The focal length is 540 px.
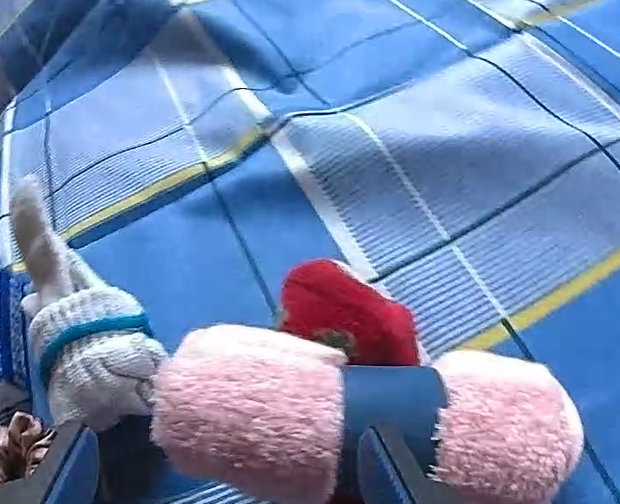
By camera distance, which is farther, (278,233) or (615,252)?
(278,233)

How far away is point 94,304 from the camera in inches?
7.58

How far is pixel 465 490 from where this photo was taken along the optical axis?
124 millimetres

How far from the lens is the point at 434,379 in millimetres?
144

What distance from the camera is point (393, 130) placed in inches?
9.99

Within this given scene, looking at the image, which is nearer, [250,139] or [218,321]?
[218,321]

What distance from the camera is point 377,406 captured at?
5.28 inches

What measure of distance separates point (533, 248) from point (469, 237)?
2.8 centimetres

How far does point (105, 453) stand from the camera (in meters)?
0.197

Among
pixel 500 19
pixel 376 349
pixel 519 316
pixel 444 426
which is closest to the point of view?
pixel 444 426

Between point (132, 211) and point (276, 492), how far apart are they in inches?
7.40

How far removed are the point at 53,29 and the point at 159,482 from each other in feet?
1.304

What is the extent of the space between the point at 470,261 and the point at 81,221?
0.205 meters

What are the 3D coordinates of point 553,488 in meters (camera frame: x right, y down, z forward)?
(0.068, 0.061, 0.124)

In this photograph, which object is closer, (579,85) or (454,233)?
(454,233)

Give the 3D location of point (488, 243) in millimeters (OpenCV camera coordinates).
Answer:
(76, -4, 217)

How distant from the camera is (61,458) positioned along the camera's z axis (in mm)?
91

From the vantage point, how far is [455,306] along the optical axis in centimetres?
20.6

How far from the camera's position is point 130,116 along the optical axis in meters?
0.329

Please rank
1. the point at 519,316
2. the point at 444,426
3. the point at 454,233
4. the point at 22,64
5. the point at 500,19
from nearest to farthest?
the point at 444,426 < the point at 519,316 < the point at 454,233 < the point at 500,19 < the point at 22,64

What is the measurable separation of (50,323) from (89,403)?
3.6 cm

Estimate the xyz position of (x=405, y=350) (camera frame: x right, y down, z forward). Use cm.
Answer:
(3.1, 3.1, 16.8)

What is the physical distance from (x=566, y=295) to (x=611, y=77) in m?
0.148
